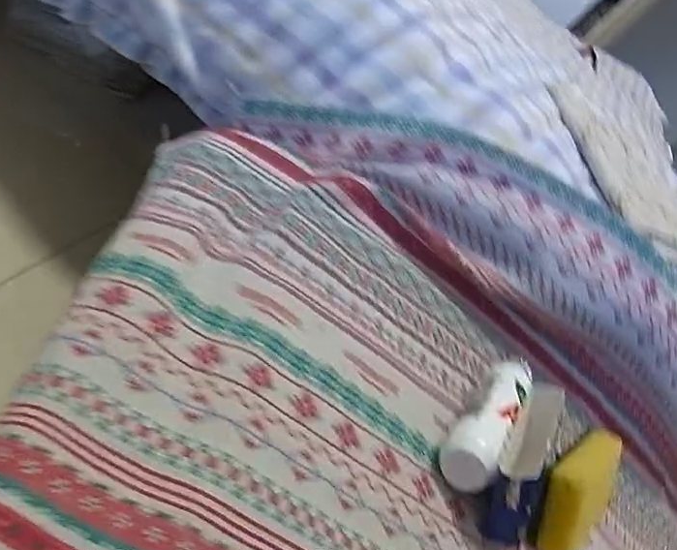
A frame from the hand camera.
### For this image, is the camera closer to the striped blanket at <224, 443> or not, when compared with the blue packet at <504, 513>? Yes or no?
Yes

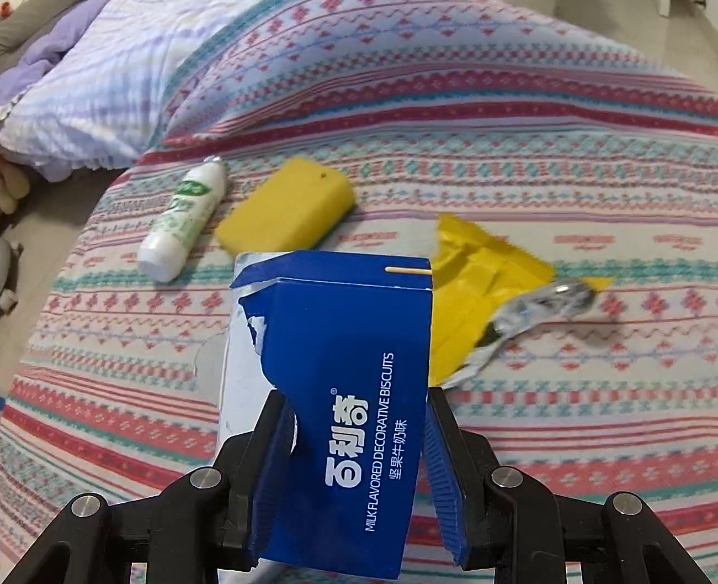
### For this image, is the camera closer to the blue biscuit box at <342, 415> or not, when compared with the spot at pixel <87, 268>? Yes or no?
Yes

